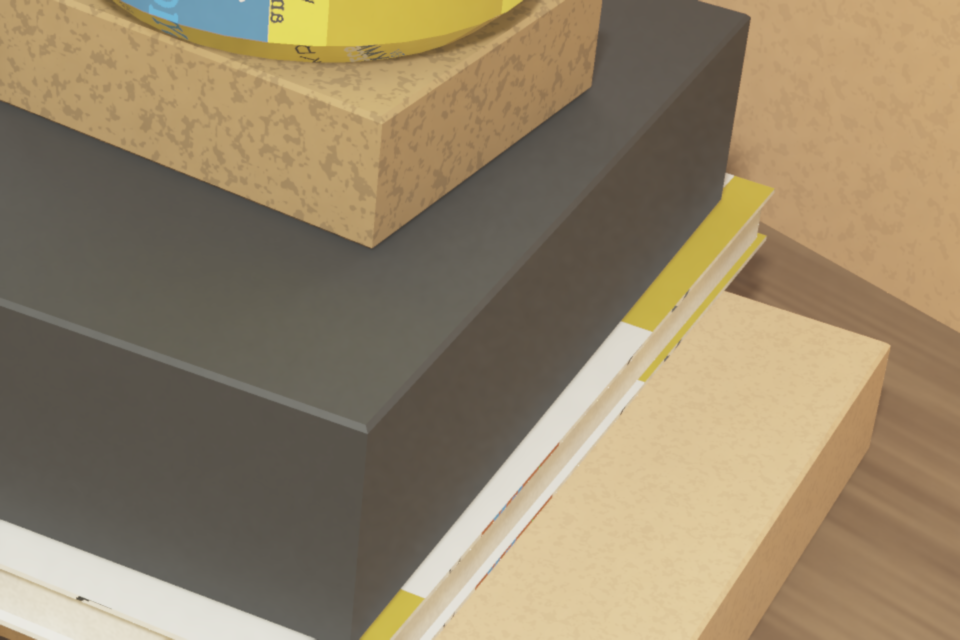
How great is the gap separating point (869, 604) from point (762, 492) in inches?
1.39

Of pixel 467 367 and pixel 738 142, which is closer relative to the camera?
pixel 467 367

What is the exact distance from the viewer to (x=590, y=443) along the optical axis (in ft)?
1.54

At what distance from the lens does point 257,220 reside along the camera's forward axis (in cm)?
41.9

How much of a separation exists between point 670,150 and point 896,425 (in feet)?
0.29

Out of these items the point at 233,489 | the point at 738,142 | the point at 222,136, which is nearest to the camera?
the point at 233,489

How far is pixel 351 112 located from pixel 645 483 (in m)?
0.10

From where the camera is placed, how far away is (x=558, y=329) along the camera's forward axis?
446 mm

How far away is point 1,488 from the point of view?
0.41 meters

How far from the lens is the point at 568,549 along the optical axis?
0.44 m

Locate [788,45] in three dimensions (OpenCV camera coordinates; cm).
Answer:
(6.7, -6.0, 57.1)

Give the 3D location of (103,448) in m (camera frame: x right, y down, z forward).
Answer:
(-0.057, 0.019, 0.398)

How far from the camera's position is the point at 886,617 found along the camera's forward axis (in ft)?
1.57

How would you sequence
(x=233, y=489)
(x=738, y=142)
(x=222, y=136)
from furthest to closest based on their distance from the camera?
1. (x=738, y=142)
2. (x=222, y=136)
3. (x=233, y=489)

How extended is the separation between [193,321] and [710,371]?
13.3cm

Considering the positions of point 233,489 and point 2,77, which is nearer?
point 233,489

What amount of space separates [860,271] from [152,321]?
228mm

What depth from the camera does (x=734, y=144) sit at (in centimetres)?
59.3

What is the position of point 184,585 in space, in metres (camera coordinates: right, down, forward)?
(-0.046, 0.041, 0.404)

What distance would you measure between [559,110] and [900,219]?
13.0 centimetres

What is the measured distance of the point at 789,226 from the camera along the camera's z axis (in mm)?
589

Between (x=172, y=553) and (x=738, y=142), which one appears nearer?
(x=172, y=553)

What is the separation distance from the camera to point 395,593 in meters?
0.41
